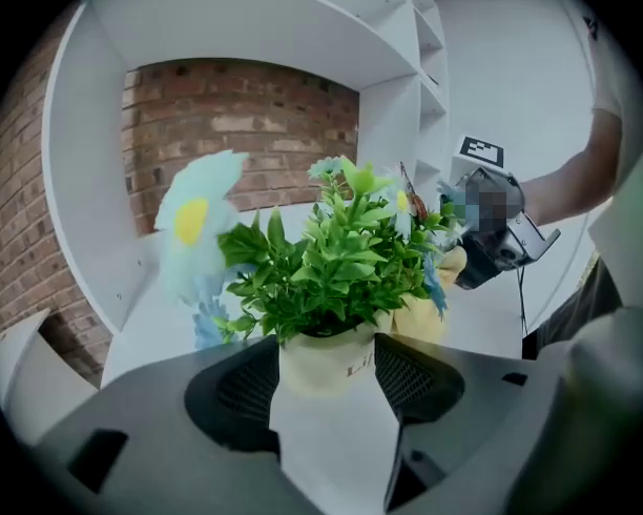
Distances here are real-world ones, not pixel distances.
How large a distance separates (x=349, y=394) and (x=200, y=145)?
592 millimetres

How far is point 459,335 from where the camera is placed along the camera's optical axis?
159 millimetres

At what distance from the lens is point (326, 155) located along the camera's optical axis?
1.779 feet

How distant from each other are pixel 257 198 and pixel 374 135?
1.447 feet

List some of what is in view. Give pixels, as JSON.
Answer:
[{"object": "flower pot", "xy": [325, 362]}]

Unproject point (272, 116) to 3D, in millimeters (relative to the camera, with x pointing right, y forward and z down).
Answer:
(-154, 384, -435)

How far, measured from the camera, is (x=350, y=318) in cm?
8.4

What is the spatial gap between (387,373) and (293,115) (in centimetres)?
64.5

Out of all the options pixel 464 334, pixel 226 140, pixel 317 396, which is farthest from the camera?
pixel 226 140

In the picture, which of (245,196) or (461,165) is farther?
(245,196)

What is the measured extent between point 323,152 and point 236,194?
0.345 metres

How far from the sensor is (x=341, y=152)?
1.885 ft

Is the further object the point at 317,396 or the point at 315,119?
the point at 315,119

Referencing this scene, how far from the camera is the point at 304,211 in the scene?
1.676 ft

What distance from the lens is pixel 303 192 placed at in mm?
560

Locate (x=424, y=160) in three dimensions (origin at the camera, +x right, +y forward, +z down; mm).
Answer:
(440, 542, -420)

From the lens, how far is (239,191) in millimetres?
436

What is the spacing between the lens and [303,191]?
0.558m
